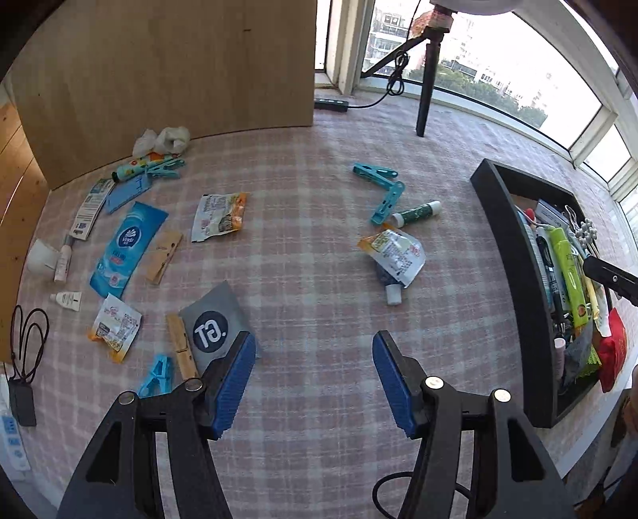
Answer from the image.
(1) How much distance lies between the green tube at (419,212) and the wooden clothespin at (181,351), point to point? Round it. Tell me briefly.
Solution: 11 inches
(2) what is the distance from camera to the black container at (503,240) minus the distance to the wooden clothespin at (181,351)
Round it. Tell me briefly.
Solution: Just about 2 inches.
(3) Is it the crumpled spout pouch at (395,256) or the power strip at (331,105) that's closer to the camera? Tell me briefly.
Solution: The crumpled spout pouch, by the look of it.
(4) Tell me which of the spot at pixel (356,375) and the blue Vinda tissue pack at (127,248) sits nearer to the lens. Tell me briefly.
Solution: The spot at pixel (356,375) is nearer.
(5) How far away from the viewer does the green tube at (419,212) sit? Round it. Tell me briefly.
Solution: 9 inches.
